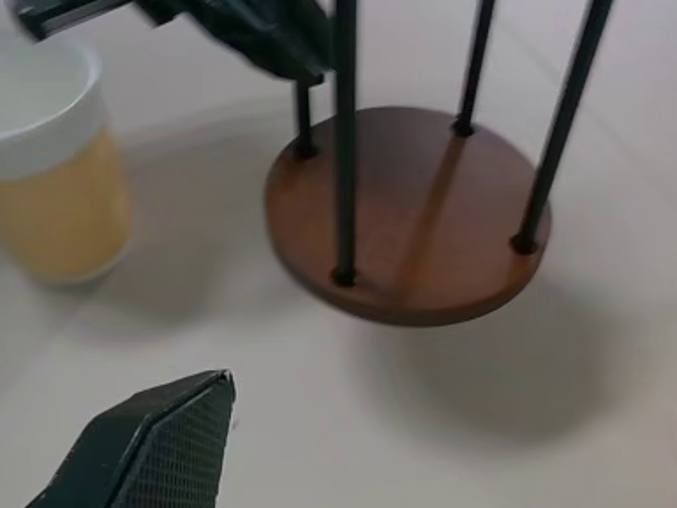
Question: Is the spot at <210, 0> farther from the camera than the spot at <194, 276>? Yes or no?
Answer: No.

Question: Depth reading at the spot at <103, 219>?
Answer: Roughly 0.307 meters.

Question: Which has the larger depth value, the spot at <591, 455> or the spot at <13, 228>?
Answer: The spot at <13, 228>.

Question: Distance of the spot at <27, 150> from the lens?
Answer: Roughly 0.267 meters.

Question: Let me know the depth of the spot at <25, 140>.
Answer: Roughly 0.263 meters.

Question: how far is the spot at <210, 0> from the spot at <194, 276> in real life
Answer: Roughly 0.120 meters.

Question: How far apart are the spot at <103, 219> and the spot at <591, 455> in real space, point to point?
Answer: Roughly 0.222 meters.

